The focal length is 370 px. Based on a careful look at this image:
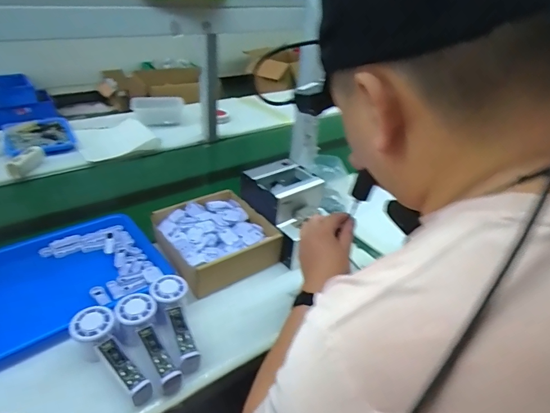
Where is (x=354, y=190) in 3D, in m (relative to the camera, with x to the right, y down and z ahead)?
(0.126, -0.026, 0.597)

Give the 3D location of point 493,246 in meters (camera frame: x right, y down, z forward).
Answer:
(0.137, 0.025, 0.236)

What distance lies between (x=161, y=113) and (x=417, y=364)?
125.2cm

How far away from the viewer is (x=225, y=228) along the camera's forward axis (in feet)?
2.563

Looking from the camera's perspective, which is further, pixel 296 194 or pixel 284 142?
pixel 284 142

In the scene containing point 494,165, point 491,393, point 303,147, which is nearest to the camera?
point 491,393

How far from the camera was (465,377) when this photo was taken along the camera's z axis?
0.700 feet

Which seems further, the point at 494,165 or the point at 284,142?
the point at 284,142

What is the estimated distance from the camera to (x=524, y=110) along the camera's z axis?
0.258m

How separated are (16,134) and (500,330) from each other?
1341 millimetres

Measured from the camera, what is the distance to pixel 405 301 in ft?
0.795

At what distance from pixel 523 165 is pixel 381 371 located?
176 mm

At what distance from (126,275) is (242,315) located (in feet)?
0.748

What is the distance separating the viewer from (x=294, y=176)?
2.718ft

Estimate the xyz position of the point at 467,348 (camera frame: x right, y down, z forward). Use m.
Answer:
(0.111, 0.081, 0.215)

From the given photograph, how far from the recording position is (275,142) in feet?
4.282

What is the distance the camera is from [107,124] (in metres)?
1.347

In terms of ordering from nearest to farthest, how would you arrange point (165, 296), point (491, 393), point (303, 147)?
point (491, 393) → point (165, 296) → point (303, 147)

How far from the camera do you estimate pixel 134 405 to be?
504mm

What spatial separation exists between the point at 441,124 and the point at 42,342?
60.6 centimetres

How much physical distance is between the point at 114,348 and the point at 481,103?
1.754 ft

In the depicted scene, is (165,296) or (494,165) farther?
(165,296)

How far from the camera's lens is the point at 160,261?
2.380 ft
